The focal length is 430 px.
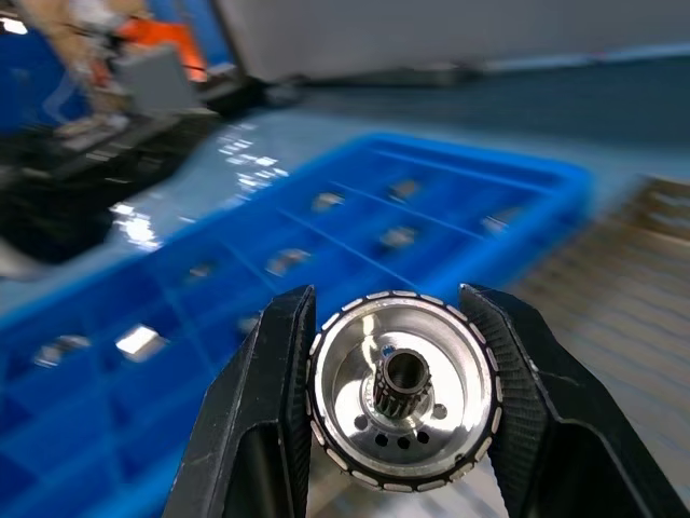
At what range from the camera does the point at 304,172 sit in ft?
1.209

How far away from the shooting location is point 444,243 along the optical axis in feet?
0.890

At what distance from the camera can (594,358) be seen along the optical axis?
207 mm

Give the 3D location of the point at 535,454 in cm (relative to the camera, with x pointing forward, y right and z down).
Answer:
(6.3, 3.0, 2.9)

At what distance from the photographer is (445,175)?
0.333 m

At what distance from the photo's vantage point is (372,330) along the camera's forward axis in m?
0.085

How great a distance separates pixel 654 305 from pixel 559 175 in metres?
0.091

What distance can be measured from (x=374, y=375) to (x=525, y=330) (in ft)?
0.092

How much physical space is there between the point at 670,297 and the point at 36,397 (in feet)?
1.189

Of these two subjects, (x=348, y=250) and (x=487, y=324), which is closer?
(x=487, y=324)

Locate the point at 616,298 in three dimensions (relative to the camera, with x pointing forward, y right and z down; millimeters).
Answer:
(233, 154, 21)

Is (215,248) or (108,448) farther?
(215,248)

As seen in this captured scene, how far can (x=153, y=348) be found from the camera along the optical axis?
0.258m

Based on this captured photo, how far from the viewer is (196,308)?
0.934 feet

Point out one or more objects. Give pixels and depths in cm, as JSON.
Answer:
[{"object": "metal roller", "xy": [402, 392], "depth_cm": 7.1}]

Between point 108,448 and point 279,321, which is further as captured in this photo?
point 108,448

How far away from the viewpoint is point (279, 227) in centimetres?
36.1
